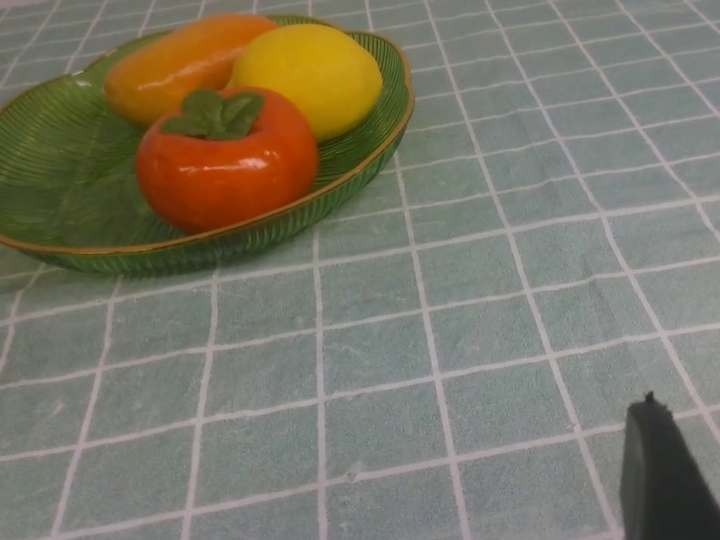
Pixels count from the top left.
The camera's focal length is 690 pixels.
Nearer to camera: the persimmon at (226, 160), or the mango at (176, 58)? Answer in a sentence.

In this photo, of the persimmon at (226, 160) and the mango at (176, 58), the one closer to the camera is the persimmon.

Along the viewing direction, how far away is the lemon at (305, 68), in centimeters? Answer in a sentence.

From where the picture was taken, the lemon at (305, 68) is about 37.3 cm away.

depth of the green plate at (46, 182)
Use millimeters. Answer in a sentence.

Along the camera's viewing axis, the green plate at (46, 182) is 404 mm out.

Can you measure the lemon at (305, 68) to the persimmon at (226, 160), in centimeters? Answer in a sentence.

The lemon at (305, 68) and the persimmon at (226, 160) sit about 8.7 cm from each other.

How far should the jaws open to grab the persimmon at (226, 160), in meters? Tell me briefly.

In reality, the persimmon at (226, 160) is 0.084 m wide.

